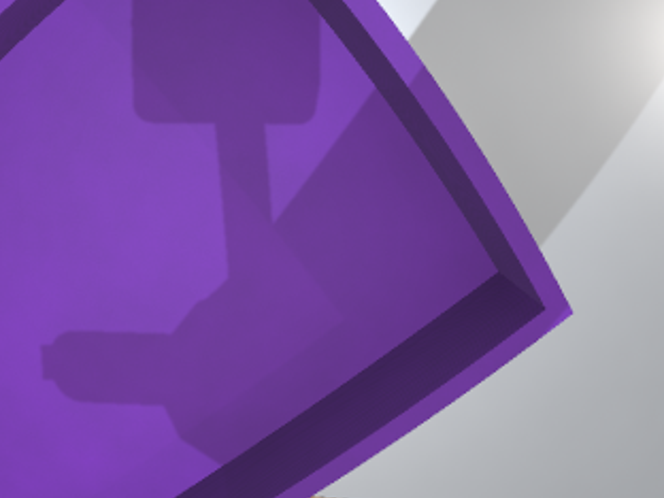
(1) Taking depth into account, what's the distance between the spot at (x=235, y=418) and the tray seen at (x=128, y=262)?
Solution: about 7.3 cm
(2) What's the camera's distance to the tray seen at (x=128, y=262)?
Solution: about 22.1 cm
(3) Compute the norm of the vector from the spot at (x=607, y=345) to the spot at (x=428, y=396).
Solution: about 10.6 cm
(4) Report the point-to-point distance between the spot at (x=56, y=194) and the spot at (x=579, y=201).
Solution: about 19.4 cm
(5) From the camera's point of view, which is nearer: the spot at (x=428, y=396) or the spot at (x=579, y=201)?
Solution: the spot at (x=428, y=396)
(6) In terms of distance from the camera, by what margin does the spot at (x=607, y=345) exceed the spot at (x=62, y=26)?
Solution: about 6.8 cm
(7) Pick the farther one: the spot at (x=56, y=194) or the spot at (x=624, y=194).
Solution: the spot at (x=624, y=194)
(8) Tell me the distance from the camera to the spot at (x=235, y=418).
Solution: about 24.3 cm
